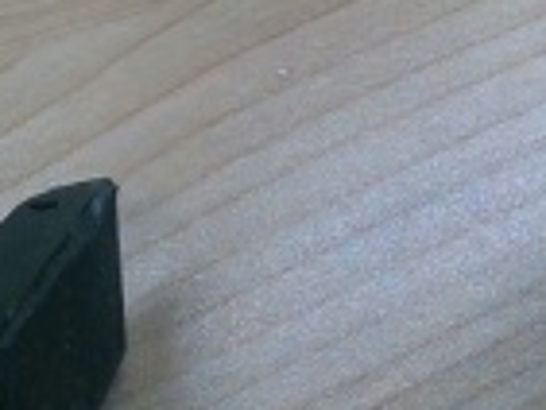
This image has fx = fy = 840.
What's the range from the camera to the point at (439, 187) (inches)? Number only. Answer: 4.7
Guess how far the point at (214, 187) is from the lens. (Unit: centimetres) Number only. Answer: 12.1
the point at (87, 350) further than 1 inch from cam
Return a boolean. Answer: true
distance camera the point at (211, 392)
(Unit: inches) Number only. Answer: 4.2
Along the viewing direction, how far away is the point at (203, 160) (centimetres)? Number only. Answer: 12.3
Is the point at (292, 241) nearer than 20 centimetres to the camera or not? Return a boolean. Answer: true
